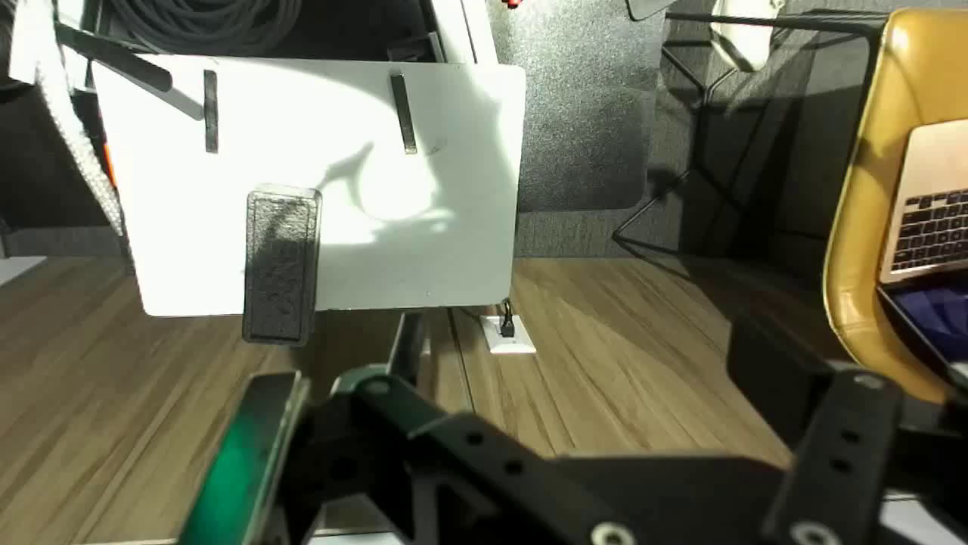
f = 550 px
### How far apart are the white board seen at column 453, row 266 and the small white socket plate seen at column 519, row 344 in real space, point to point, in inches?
I'd say 21.1 in.

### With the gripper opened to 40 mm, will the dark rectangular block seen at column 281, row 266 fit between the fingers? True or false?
False.

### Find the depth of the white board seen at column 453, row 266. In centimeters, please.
Estimated at 46.2 cm.

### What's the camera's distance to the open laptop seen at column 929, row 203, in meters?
Around 0.699 m.

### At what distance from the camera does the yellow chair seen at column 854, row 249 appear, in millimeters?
It's 715 mm away.

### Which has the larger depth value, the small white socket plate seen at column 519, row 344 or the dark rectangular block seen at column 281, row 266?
The small white socket plate is the more distant one.

